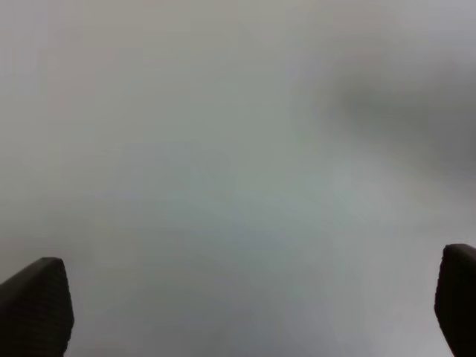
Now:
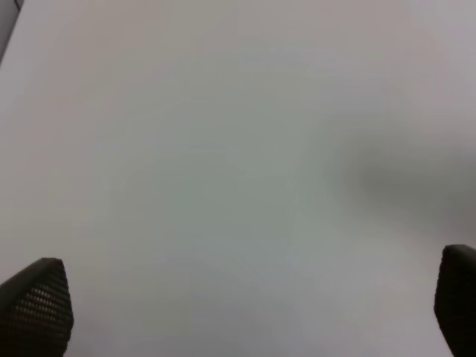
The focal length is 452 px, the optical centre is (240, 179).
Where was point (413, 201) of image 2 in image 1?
[392, 125]
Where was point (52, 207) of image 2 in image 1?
[4, 127]
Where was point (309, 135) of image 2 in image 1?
[288, 48]
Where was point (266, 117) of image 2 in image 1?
[241, 24]
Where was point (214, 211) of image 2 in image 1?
[184, 135]
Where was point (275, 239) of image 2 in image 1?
[248, 166]
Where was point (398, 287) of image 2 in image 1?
[368, 216]
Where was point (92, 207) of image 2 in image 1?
[49, 128]
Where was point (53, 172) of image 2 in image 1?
[2, 86]
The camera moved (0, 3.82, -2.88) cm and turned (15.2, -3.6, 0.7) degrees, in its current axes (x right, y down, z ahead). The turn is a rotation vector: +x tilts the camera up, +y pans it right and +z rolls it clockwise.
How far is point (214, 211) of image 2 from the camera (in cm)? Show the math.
In image 1: (184, 135)
Lens distortion: small
Corrected for the turn = (184, 135) rotated by (-15.2, 3.6, -0.7) degrees = (213, 256)
Shift in y = 256 − 211 = 45 px
Pixels from centre = 256 − 179 = 77 px
Depth = (focal length × move down − pixels from centre × move ahead) ÷ shift = (452 × 3.82 − 77 × (-2.88)) ÷ 45 = (1726.64 − (-221.76)) ÷ 45 = 1948.4 ÷ 45 = 43.3 cm
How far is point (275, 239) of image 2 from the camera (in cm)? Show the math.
In image 1: (248, 166)
Lens distortion: small
Corrected for the turn = (248, 166) rotated by (-15.2, 3.6, -0.7) degrees = (278, 288)
Shift in y = 288 − 239 = 49 px
Pixels from centre = 288 − 179 = 109 px
Depth = (focal length × move down − pixels from centre × move ahead) ÷ shift = (452 × 3.82 − 109 × (-2.88)) ÷ 49 = (1726.64 − (-313.92)) ÷ 49 = 2040.56 ÷ 49 = 41.6 cm
